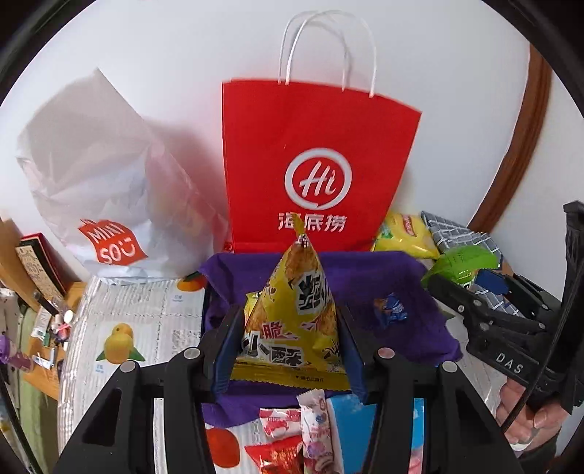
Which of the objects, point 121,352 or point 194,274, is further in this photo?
point 194,274

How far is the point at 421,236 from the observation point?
0.403 m

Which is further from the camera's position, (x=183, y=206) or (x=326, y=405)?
(x=183, y=206)

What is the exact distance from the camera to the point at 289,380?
0.095 m

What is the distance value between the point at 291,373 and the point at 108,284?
373 mm

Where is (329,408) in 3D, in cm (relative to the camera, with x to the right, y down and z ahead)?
(4.0, 14.9, 17.4)

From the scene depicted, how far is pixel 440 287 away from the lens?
0.138m

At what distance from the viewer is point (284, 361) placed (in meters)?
0.088

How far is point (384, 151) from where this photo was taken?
9.29 inches

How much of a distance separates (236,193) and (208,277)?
11.8 cm

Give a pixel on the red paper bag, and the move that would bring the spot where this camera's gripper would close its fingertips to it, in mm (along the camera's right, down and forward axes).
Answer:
[314,156], offset (30, -146, 111)

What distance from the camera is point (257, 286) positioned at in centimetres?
32.9

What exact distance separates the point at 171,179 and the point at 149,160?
0.048 meters

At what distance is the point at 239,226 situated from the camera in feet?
0.999

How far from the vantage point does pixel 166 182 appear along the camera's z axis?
23.3 cm

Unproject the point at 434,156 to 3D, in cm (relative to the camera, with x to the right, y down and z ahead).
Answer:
(30.2, -19.9, 36.1)

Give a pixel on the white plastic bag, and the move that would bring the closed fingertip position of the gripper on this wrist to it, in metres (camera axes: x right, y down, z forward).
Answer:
(109, 189), offset (-0.186, -0.101, 0.042)

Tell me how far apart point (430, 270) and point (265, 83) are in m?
0.229

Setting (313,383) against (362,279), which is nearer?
(313,383)
